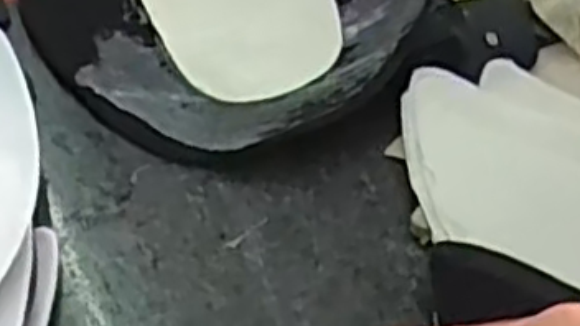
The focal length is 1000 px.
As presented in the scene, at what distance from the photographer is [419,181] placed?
0.367 metres

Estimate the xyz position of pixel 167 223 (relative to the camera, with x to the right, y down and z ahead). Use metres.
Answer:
(-0.045, 0.022, 0.364)

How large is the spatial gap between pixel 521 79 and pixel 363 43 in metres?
0.062

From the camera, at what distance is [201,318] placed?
341mm

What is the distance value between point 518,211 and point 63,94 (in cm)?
17.8

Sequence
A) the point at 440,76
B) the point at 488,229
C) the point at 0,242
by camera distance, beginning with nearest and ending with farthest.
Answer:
the point at 0,242, the point at 488,229, the point at 440,76

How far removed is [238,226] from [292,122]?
0.143 feet

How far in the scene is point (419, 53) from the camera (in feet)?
1.282

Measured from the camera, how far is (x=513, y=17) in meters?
0.421

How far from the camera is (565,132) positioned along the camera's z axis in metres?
0.370

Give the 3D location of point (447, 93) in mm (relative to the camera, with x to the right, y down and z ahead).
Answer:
(60, -27, 386)

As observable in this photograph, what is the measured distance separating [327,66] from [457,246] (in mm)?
93

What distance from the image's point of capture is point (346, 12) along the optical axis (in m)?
0.417

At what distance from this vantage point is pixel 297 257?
35.9 cm

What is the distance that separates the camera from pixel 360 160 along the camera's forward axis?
0.388 m

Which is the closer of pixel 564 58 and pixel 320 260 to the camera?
pixel 320 260

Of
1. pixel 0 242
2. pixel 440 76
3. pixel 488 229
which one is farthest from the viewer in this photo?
pixel 440 76

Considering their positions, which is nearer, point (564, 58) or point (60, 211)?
point (60, 211)

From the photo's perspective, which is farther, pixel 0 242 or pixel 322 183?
pixel 322 183

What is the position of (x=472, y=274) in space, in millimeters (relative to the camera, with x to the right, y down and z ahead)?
(60, 37, 341)

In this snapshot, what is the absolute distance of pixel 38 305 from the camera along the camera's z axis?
318mm

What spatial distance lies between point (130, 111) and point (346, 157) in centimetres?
8.6

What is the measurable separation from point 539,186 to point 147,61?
16.0 centimetres
